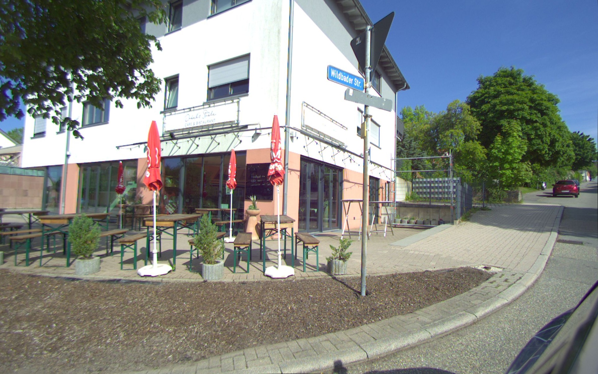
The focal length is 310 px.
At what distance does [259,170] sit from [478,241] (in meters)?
5.80

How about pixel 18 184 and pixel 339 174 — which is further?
pixel 18 184

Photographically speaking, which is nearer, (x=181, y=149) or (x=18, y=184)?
(x=181, y=149)

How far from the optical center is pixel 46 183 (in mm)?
16568

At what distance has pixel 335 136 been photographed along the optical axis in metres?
11.8

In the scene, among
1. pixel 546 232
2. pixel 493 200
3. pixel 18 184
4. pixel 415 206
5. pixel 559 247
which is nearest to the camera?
pixel 559 247

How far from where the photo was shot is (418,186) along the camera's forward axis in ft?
80.2

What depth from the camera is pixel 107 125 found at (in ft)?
43.9

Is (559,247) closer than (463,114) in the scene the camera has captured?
Yes

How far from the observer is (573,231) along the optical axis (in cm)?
891

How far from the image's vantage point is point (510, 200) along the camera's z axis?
66.1 ft

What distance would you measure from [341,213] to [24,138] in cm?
1897

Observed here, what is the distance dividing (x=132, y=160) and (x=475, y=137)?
28035mm

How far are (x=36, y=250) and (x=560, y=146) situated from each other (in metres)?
33.9

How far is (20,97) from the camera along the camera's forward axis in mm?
5428

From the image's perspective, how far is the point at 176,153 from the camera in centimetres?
1081

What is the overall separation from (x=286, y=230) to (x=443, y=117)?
74.6 feet

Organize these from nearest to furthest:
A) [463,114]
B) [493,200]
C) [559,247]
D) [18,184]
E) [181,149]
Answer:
[559,247] < [181,149] < [493,200] < [463,114] < [18,184]

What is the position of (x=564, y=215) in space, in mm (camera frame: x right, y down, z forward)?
(10697, 1228, 12277)

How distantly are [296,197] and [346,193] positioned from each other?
13.1 ft

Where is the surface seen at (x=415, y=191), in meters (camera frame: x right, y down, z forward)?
(9.45, 0.61, 24.16)

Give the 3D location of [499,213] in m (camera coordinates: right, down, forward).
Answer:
(8.58, 1.23, 12.98)

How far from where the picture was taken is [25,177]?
88.0ft
